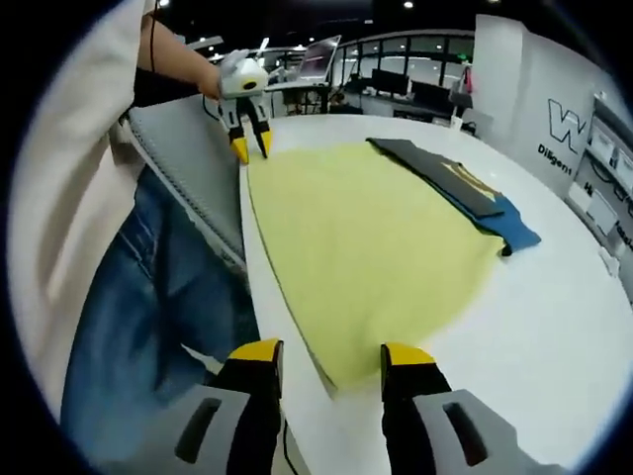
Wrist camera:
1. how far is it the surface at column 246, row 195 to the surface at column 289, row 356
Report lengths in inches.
7.9
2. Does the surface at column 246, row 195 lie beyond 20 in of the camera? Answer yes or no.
No
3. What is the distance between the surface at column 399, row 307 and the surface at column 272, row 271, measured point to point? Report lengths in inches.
4.0
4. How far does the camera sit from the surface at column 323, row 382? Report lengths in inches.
4.1
